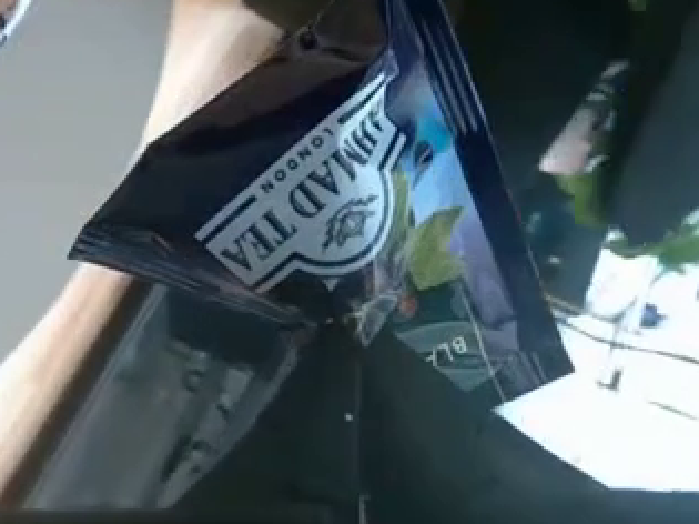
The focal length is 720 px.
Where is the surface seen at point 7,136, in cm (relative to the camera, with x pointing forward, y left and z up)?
(33.3, 16.6, 6.1)

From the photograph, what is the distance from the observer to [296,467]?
6.5 cm

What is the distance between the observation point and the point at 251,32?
1.836 ft

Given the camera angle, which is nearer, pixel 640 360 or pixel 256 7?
pixel 256 7

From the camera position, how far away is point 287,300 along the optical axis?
0.364ft

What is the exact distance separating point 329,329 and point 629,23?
0.337 ft

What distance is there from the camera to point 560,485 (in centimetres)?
6.3

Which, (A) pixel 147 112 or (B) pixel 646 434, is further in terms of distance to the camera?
(B) pixel 646 434

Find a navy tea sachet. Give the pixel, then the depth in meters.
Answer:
(336,223), 0.109 meters

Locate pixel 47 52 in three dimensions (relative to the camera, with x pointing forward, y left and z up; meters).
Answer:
(0.337, 0.148, 0.103)

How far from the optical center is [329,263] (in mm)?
111

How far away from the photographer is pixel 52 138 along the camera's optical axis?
0.368 meters

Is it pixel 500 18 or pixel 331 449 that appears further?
pixel 500 18

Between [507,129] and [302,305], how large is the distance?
5.8 cm

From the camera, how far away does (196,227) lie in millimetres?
107

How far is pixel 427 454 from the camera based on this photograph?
6.9 centimetres
